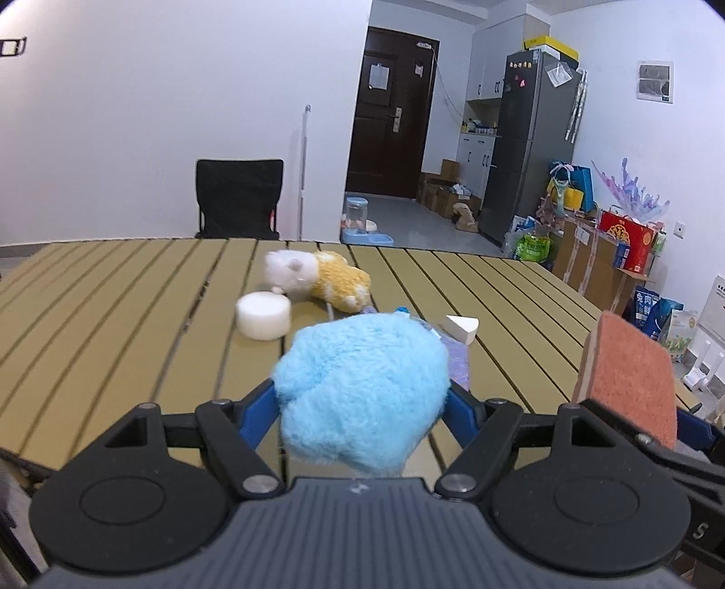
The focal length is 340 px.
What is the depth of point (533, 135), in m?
2.237
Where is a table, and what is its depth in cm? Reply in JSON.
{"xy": [113, 307], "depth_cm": 36.7}
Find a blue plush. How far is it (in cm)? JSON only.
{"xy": [360, 389], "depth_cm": 11.8}
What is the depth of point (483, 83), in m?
3.168
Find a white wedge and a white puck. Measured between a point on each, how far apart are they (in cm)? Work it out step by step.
White wedge: at (462, 327), depth: about 39.7 cm
White puck: at (263, 316), depth: about 35.0 cm
Offset in the image plane: about 22.6 cm
Depth offset = 39.7 - 35.0 = 4.7 cm
Total distance = sqrt(offset in the image plane^2 + depth offset^2) = sqrt(22.6^2 + 4.7^2) = 23.1 cm
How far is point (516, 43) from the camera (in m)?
2.420
